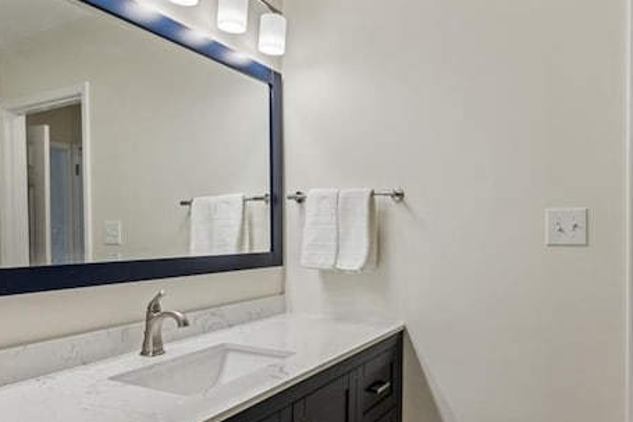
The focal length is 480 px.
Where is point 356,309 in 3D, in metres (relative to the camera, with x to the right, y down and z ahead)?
(0.16, 0.39, 1.89)

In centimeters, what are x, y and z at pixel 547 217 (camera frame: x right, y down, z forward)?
(76, 2, 152)

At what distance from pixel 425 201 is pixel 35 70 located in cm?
123

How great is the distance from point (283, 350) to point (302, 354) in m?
0.10

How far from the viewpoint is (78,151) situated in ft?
4.54

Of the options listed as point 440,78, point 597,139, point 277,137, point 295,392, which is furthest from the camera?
point 277,137

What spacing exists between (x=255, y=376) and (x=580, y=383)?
1043 millimetres

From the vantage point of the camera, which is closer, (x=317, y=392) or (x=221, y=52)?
(x=317, y=392)

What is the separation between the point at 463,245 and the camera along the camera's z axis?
1.66 metres

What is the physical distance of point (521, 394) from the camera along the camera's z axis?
1554 millimetres

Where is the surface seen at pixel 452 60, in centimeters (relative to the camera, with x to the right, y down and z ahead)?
(49, -54, 170)

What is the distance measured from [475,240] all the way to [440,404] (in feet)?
1.99

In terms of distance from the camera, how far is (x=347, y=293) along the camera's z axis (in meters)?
1.91

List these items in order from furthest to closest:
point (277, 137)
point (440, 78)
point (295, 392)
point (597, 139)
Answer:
1. point (277, 137)
2. point (440, 78)
3. point (597, 139)
4. point (295, 392)

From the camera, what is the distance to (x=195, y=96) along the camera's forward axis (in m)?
1.75

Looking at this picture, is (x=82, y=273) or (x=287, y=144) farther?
(x=287, y=144)

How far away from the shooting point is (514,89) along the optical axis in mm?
1586

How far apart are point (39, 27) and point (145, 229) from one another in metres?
0.60

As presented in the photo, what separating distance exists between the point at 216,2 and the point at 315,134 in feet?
1.97

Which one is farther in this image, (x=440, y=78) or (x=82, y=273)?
(x=440, y=78)

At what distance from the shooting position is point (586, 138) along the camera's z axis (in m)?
1.46

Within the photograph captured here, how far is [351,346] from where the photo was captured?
1442 millimetres

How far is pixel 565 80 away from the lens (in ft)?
4.93
